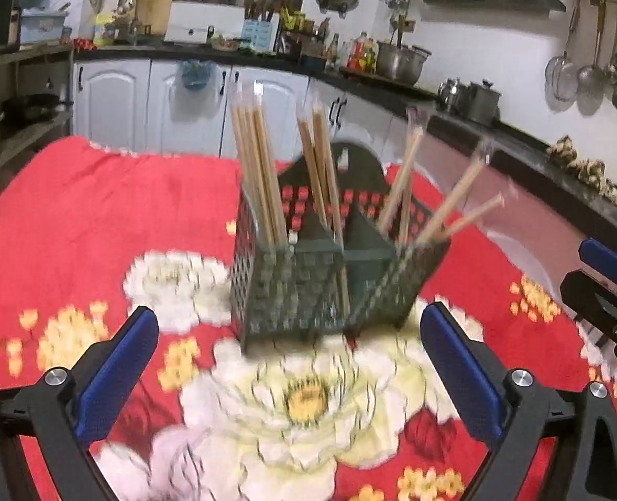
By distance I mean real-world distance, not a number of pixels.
(1) How long would a straight line from the spot at pixel column 265, row 77 to the spot at pixel column 174, row 79 be?
Solution: I'd say 466 millimetres.
(2) Which is further into the scene, the red floral tablecloth @ column 76, row 225 or the spot at pixel column 381, row 264? Not visible? Then just say "can't see it".
Solution: The farther one is the red floral tablecloth @ column 76, row 225.
(3) At which pixel can you see the dark green perforated utensil caddy, and how far away, in mm? Not visible? Then just say "can't see it".
Solution: column 317, row 288, 250 millimetres
